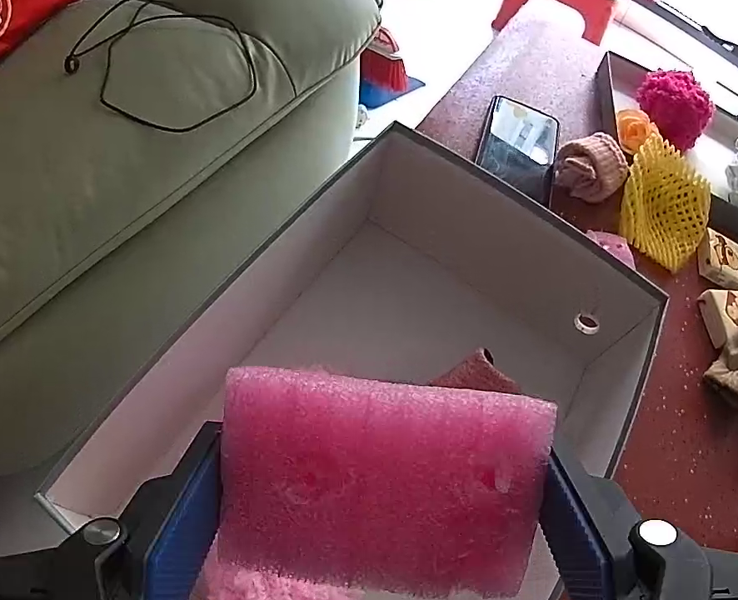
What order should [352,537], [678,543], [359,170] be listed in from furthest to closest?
1. [359,170]
2. [352,537]
3. [678,543]

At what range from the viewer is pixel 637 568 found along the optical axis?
0.07 m

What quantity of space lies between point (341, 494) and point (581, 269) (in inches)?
9.97

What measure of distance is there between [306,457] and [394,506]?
0.066 ft

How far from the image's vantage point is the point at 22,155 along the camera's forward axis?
0.48 m

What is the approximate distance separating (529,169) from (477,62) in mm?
179

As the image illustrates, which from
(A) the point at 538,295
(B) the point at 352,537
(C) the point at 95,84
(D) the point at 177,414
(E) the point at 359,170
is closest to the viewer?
(B) the point at 352,537

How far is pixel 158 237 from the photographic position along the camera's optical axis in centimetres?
63.1

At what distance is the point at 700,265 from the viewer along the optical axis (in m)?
0.43

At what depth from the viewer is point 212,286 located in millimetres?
770

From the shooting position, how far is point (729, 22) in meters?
1.71

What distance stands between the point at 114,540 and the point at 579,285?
0.997 feet

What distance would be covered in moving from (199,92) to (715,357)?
2.061 feet

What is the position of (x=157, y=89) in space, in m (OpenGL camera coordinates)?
(-0.257, 0.254, -0.549)

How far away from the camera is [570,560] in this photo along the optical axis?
0.259ft

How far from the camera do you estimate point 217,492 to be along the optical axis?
0.10 meters

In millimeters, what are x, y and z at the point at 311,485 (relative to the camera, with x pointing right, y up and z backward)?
(-12, -37, -99)

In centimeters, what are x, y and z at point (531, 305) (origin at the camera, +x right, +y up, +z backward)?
(11.4, -0.4, -35.1)

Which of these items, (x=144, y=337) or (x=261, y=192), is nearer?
(x=144, y=337)

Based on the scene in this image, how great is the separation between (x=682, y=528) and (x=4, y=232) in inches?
27.05

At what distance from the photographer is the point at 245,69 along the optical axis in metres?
0.60

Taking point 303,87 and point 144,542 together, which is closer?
point 144,542

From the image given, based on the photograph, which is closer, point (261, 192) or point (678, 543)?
point (678, 543)
